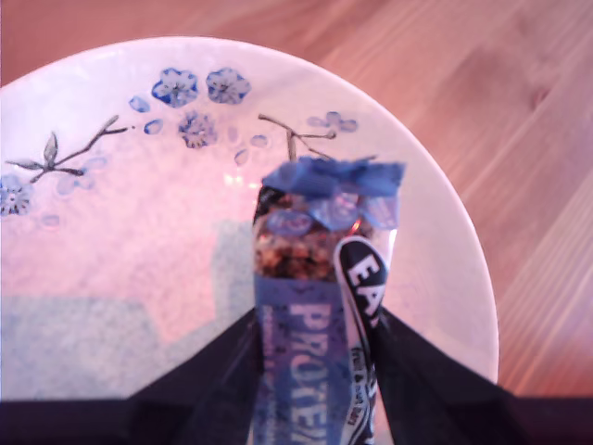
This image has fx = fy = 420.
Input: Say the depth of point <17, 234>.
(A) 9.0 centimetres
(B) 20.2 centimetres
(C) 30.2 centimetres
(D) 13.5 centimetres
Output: (D)
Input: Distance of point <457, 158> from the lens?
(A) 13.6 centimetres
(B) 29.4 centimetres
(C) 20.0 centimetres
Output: (C)
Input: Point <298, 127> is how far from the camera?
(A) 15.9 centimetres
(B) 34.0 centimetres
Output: (A)
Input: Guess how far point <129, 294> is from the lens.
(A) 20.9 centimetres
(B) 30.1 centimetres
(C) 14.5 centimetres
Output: (C)
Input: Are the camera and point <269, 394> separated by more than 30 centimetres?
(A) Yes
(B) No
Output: (B)
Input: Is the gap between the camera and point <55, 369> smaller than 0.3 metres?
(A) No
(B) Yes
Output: (B)
